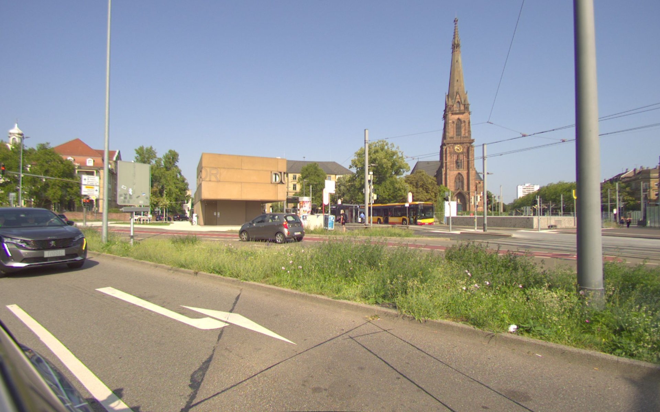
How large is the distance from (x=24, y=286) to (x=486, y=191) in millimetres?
28994

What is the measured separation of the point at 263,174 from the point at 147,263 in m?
29.6

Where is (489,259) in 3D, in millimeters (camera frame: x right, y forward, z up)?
(3078, 6410, -993)

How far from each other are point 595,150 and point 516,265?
2.31 metres

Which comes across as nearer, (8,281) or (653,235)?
(8,281)

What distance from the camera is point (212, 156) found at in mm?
36111

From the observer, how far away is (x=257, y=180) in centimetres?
3784

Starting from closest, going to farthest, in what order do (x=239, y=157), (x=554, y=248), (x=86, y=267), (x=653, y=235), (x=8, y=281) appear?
(x=8, y=281), (x=86, y=267), (x=554, y=248), (x=653, y=235), (x=239, y=157)

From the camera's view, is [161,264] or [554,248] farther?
[554,248]

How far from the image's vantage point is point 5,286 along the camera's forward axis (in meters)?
6.91

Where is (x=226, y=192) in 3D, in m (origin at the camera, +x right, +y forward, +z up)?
(-10.49, 36.54, 1.34)

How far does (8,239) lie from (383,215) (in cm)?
4241

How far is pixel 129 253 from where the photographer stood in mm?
11014

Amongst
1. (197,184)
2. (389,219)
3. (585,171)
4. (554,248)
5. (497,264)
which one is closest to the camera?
(585,171)

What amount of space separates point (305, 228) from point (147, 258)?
28.3 ft

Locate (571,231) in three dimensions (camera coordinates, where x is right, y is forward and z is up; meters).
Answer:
(23.72, 32.92, -2.54)

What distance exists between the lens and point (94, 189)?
42.9 metres

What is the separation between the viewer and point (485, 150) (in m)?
28.4

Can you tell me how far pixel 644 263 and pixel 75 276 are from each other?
11140 mm

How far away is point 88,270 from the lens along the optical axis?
8.74 m

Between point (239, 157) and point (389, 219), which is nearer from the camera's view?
point (239, 157)

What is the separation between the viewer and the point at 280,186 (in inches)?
1530

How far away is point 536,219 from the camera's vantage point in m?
37.8
